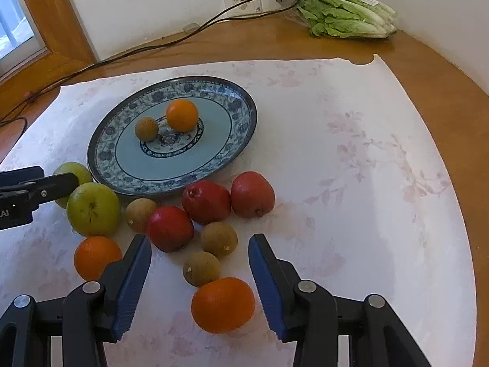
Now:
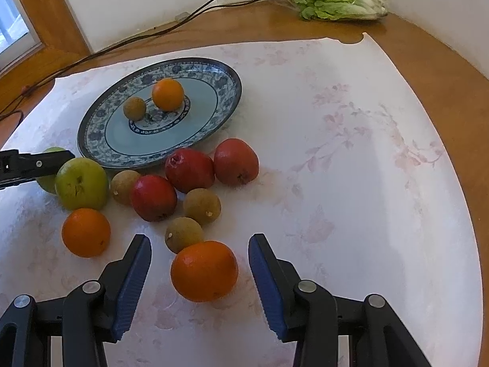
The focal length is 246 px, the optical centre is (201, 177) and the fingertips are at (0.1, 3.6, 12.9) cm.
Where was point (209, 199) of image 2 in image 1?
[226, 234]
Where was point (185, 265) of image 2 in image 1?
[206, 302]
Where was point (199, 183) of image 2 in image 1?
[216, 215]
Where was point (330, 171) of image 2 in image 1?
[342, 204]
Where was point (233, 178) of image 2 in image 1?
[250, 211]
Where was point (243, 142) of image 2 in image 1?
[260, 176]
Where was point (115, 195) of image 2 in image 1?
[130, 223]
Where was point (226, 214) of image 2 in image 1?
[242, 247]
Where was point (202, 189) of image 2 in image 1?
[219, 223]
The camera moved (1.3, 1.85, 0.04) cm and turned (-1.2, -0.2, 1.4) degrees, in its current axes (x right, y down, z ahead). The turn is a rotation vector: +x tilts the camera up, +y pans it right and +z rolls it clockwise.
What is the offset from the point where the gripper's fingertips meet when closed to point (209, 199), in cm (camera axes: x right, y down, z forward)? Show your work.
Same point in image 1: (226, 234)
Lens distortion: small
With the camera's turn undone = (226, 234) rotated by (1.2, 0.2, -1.4) degrees = (228, 228)
Parallax in y = 228 - 199 = 29 px
Pixels from centre = 228 - 177 = 51 px
Depth = (focal length * move down - pixels from centre * move ahead) / parallax = (246 * 1.85 - 51 * 0.04) / 29 = (455.1 - 2.04) / 29 = 453.06 / 29 = 15.6 cm
Right of the camera = (x - centre x) * depth / focal length = (209 - 201) * 15.6 / 246 = 0.5 cm
Down from the camera = (y - centre y) * depth / focal length = (199 - 177) * 15.6 / 246 = 1.4 cm
From the fingertips = (right, down, depth) - fingertips = (0.5, 1.4, 15.6) - (0.1, 3.6, 12.9) = (0.4, -2.2, 2.7) cm
Would the fingertips close on that exact spot? no
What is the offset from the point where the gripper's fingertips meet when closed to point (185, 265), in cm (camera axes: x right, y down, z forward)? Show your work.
Same point in image 1: (206, 302)
Lens distortion: too large to triangulate
Estimated depth: about 11.8 cm
Right of the camera: about -0.8 cm
Down from the camera: about 4.4 cm
From the fingertips = (right, down, depth) - fingertips = (-0.8, 4.4, 11.8) - (0.1, 3.6, 12.9) = (-0.9, 0.8, -1.1) cm
Would the fingertips close on that exact spot? yes
